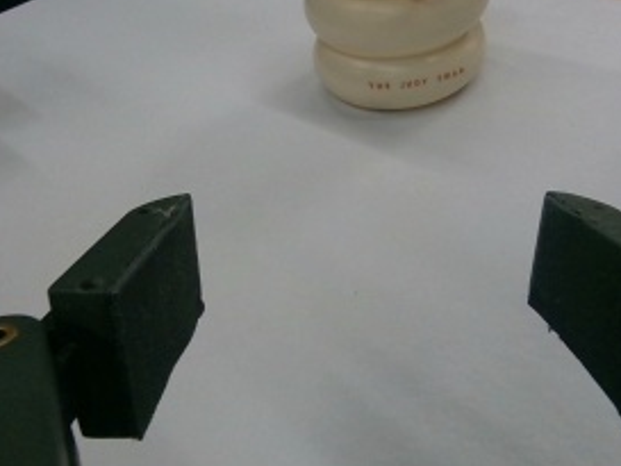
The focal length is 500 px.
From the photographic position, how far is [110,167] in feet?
0.96

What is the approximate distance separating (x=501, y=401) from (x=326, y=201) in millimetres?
122

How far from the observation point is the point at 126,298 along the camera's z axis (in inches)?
2.90

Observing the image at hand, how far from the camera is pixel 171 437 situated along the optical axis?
6.73 inches

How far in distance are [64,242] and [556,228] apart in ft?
0.77

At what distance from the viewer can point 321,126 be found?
0.942ft

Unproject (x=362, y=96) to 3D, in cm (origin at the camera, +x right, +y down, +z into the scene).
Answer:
(3.0, -7.6, 27.6)

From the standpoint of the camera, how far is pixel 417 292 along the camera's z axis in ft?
0.64

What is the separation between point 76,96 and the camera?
36.5cm

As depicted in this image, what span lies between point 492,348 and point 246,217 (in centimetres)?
12.9

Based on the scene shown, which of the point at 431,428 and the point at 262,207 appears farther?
the point at 262,207

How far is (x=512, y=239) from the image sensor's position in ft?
0.67

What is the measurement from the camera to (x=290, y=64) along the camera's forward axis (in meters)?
0.35

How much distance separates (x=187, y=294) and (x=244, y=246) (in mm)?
132

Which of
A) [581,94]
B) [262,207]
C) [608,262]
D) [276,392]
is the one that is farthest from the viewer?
[581,94]

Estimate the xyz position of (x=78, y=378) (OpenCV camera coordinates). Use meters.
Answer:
(-0.034, 0.022, 0.074)

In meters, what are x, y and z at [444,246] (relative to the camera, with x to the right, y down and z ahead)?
(0.057, 0.006, 0.208)

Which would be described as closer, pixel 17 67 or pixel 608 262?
pixel 608 262

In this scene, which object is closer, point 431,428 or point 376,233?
point 431,428

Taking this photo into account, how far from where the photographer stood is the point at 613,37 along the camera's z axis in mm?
304

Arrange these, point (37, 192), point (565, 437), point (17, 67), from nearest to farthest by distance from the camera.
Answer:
point (565, 437)
point (37, 192)
point (17, 67)

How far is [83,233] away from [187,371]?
11.0 centimetres

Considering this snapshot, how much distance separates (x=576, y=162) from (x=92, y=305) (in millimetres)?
228
